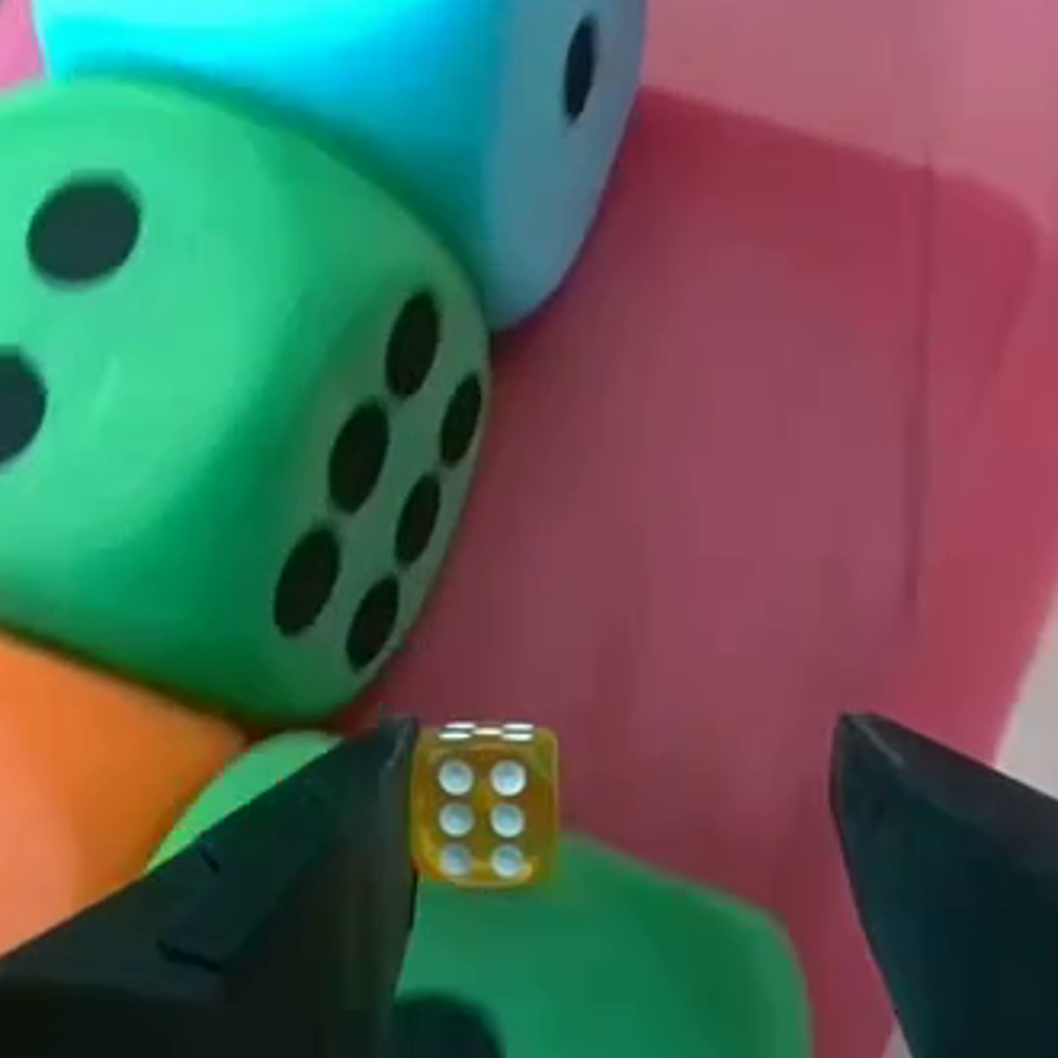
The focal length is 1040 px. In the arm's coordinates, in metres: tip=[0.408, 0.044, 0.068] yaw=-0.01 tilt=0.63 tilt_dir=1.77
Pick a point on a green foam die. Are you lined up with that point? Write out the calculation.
Green foam die: at (610, 979)
Going straight down, the gripper lands at: (667, 793)
Error right in the image ≈ -0.004 m
Error up in the image ≈ -0.023 m
Image right, in the arm's axes = (cos(yaw), sin(yaw)) = (cos(-0.01), sin(-0.01)) = (1.000, -0.010)
Image up, in the arm's axes = (-sin(yaw), cos(yaw)) = (0.010, 1.000)
Move = error right × image right + error up × image up = -0.004 × (1.000, -0.010) + (-0.023) × (0.010, 1.000) = (-0.004, -0.023) m
Goal = tip + move = (0.408, 0.044) + (-0.004, -0.023) = (0.404, 0.021) m
Distance to move = √((-0.004)² + (-0.023)²) = 0.023 m
Lined up (within 0.02 m)? 0.023 ≥ 0.02, so no
